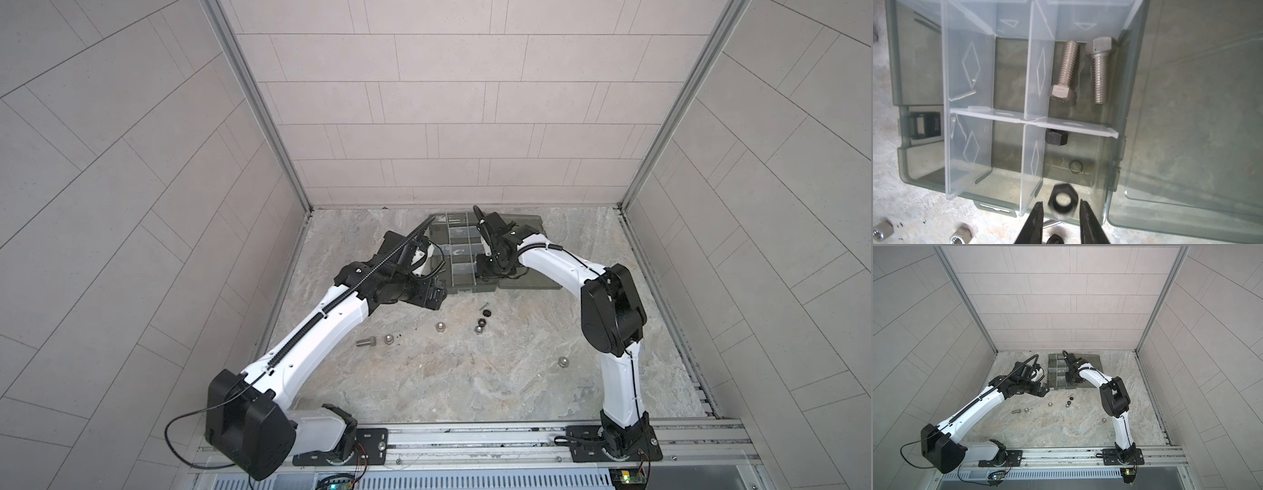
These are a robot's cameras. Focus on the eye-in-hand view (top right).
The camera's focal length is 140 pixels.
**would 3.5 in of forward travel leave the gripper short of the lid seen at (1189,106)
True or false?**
false

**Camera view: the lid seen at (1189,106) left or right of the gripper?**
right

